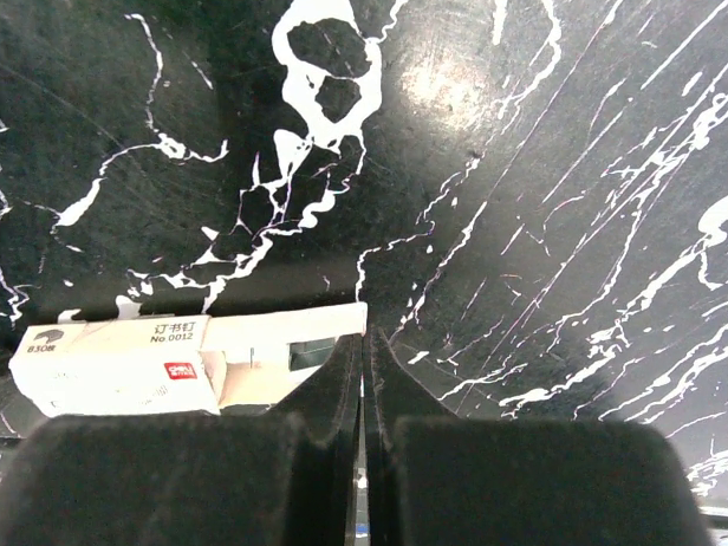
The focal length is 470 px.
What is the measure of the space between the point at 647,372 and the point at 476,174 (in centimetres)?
13.6

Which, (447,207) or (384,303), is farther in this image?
(384,303)

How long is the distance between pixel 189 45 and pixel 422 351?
0.395 feet

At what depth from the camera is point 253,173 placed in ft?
0.376

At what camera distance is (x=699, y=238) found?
0.469 ft

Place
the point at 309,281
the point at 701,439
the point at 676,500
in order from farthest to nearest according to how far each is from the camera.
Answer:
the point at 701,439, the point at 309,281, the point at 676,500

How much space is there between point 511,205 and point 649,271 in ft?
0.202

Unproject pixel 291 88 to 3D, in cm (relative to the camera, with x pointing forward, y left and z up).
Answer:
(10.1, 1.6, 4.0)

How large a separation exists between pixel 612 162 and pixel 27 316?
0.175 meters

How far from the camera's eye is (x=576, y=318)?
0.164 m

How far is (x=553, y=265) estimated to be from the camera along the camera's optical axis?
5.72 inches

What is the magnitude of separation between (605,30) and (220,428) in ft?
0.362

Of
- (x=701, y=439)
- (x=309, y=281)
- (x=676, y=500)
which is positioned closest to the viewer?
(x=676, y=500)

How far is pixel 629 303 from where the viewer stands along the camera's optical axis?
0.162 metres

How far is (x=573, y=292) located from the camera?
0.155m

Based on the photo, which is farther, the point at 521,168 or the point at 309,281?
the point at 309,281

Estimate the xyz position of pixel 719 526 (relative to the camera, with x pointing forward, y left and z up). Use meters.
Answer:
(0.349, -0.274, -0.195)

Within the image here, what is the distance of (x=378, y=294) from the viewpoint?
0.148m

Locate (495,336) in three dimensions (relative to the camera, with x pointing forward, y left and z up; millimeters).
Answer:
(167, -48, -23)

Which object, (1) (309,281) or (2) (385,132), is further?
(1) (309,281)

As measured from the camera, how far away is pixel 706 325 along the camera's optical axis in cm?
17.5

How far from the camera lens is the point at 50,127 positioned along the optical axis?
0.336 ft

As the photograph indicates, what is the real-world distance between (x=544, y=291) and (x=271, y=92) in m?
0.106
